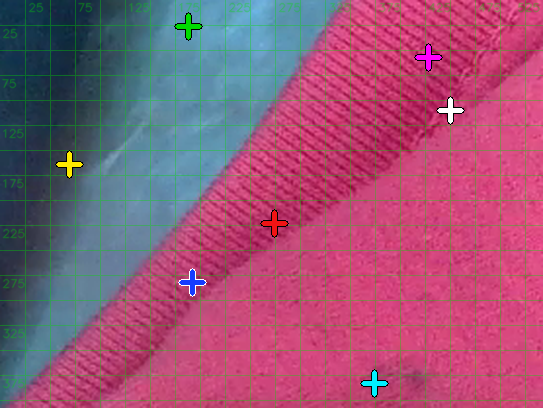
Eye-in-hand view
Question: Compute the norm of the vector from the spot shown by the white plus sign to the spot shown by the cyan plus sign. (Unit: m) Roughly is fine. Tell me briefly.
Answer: Around 0.03 m.

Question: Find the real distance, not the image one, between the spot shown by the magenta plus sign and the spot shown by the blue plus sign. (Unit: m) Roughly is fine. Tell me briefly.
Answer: About 0.04 m.

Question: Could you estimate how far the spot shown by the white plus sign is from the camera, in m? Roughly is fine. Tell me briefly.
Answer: I'd say 0.09 m.

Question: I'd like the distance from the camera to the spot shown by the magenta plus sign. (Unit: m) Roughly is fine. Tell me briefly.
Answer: Maybe 0.09 m.

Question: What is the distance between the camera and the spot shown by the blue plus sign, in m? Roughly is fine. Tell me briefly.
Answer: Looks like 0.09 m.

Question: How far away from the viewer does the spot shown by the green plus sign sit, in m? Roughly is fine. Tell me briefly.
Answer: It's 0.09 m away.

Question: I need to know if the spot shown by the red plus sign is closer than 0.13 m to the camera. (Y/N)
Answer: Y

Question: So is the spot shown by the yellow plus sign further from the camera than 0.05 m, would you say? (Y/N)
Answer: Y

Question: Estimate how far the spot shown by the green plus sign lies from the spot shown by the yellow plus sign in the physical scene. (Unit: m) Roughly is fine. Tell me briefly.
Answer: Estimated: 0.02 m.

